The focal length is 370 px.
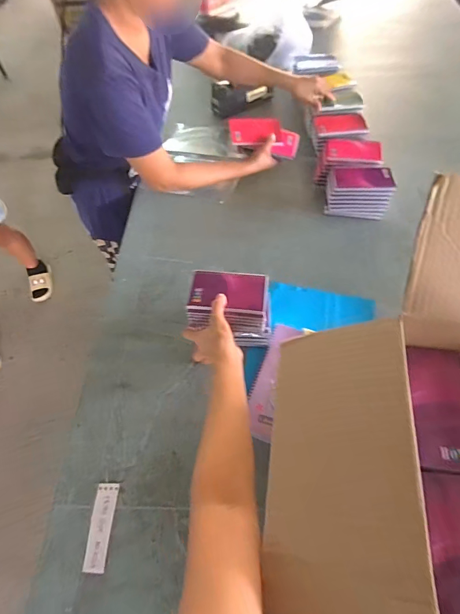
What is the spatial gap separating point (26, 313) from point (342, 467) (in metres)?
2.079

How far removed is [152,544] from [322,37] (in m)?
2.019

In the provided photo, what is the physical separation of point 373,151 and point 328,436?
82.9 cm

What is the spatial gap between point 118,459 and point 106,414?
0.080 meters

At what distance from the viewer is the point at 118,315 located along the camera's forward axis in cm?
77.9

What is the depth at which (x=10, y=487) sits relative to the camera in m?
1.944

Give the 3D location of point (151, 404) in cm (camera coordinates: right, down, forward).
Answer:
(-13.9, 17.3, 65.6)

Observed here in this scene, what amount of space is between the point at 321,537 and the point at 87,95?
84.2cm

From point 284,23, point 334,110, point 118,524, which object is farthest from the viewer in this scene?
point 284,23

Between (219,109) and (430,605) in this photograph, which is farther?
(219,109)

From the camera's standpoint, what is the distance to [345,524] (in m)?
0.312

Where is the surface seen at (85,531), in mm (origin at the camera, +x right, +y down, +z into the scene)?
(-220, 342, 563)

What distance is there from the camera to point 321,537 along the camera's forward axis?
12.44 inches

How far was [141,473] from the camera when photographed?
59.6 cm

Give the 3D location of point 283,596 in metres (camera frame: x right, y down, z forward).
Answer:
(0.044, 0.237, 0.302)

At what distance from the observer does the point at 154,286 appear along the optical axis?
0.824 metres

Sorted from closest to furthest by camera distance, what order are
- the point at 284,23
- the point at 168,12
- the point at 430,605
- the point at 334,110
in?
the point at 430,605 < the point at 168,12 < the point at 334,110 < the point at 284,23

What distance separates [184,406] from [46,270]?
1.911 metres

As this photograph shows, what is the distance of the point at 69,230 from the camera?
2.514m

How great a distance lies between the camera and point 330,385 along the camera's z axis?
1.254ft

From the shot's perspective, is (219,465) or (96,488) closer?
(219,465)

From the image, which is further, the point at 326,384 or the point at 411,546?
the point at 326,384

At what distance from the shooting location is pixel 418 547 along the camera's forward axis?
0.901ft
